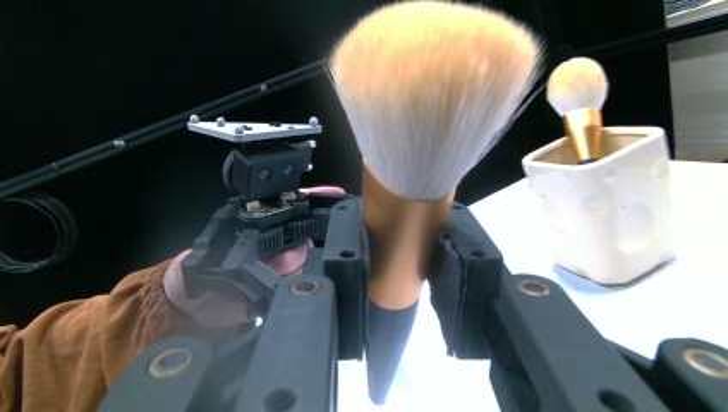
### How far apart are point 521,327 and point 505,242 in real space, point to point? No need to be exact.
39 cm.

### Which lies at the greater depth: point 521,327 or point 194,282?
Point 194,282.

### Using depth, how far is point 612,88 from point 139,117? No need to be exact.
132 cm.

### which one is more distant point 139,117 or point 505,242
Point 139,117.

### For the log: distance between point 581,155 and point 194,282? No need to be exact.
32 cm.

